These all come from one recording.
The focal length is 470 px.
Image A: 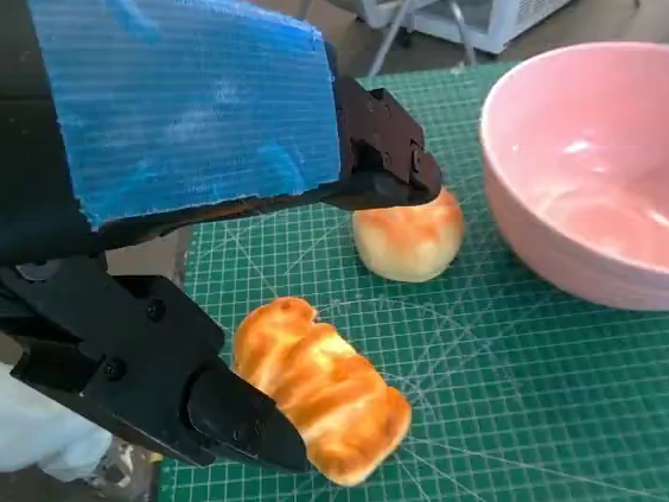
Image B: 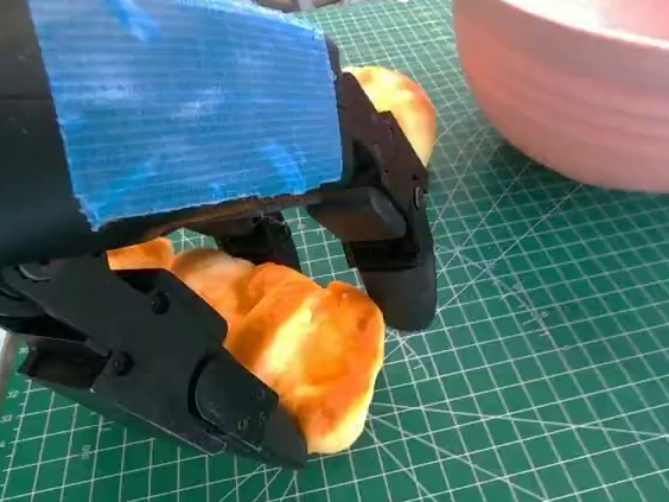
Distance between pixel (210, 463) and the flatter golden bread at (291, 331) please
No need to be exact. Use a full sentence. The 3D distance between pixel (210, 463) and the flatter golden bread at (291, 331) comes to 0.06 metres.
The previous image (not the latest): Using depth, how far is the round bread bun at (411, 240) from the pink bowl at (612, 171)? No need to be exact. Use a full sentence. As the crow flies, the round bread bun at (411, 240) to the pink bowl at (612, 171) is 0.18 metres.
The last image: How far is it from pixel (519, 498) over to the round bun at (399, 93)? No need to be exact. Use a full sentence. Taking depth into account, pixel (519, 498) and the round bun at (399, 93) are 0.17 metres apart.
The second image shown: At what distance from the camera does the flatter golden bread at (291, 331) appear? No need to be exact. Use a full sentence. The flatter golden bread at (291, 331) has a depth from the camera of 0.13 metres.
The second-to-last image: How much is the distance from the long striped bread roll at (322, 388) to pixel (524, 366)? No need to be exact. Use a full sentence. The distance separating the long striped bread roll at (322, 388) and pixel (524, 366) is roughly 0.13 metres.
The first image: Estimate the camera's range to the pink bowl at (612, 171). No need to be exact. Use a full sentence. The pink bowl at (612, 171) has a depth from the camera of 0.35 metres.
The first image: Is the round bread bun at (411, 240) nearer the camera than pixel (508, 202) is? Nope
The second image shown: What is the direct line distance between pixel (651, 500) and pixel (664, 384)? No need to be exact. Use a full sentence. The vector from pixel (651, 500) to pixel (664, 384) has a length of 0.04 metres.
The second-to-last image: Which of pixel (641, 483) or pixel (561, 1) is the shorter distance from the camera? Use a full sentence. Of pixel (561, 1) and pixel (641, 483), the one nearer the lens is pixel (641, 483).
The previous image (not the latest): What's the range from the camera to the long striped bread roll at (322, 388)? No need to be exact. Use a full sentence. Measured from the camera, the long striped bread roll at (322, 388) is 0.24 metres away.
